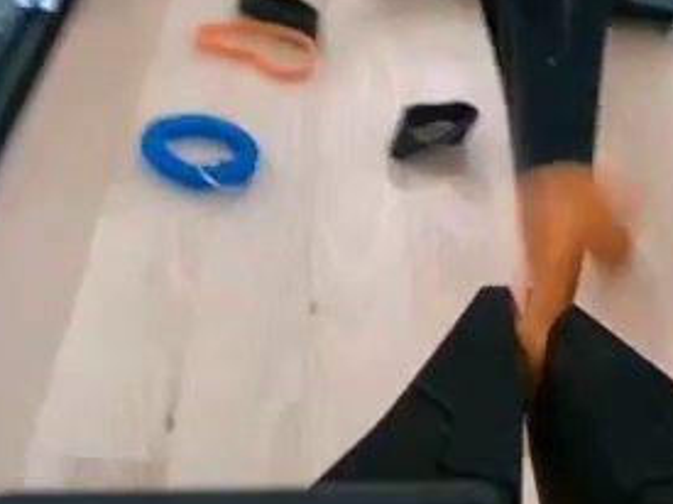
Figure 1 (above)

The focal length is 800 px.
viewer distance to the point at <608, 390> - 7.3 cm
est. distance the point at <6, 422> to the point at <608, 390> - 27.4 cm
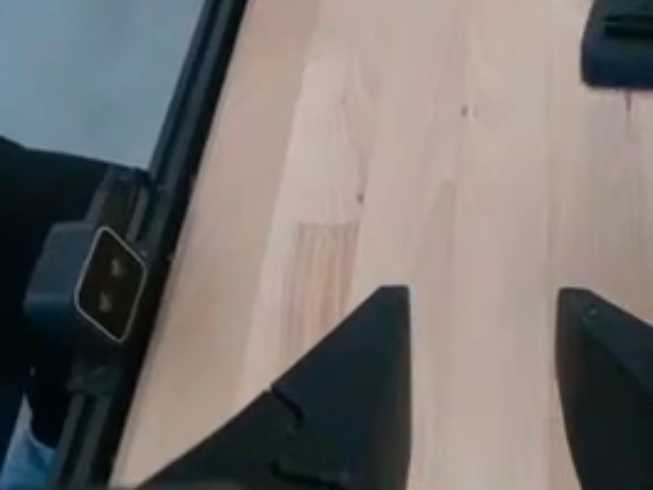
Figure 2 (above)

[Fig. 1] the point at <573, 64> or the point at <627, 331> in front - The point at <573, 64>
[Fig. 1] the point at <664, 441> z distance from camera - 6.4 cm
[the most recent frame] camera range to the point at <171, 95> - 47.6 cm
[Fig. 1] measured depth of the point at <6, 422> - 30.5 cm
